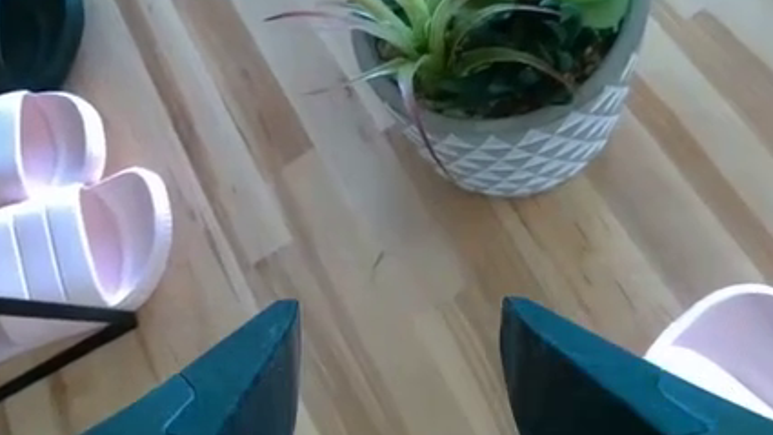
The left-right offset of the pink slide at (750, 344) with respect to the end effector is 18.9 cm right.
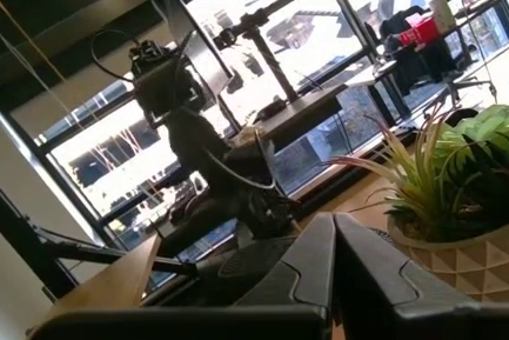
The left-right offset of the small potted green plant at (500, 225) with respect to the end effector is 10.6 cm right.
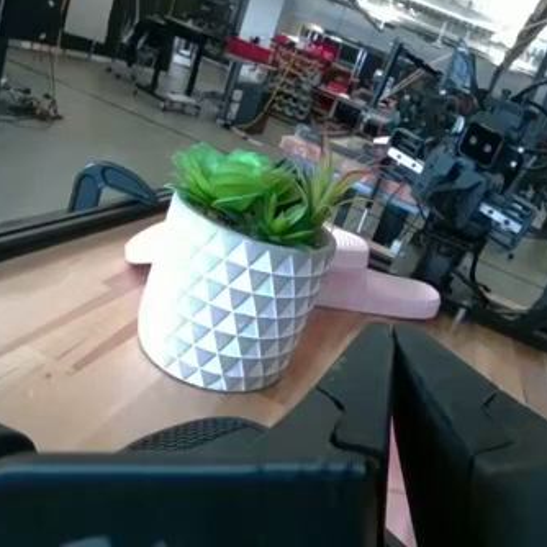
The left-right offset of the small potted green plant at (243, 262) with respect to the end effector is 8.4 cm left.
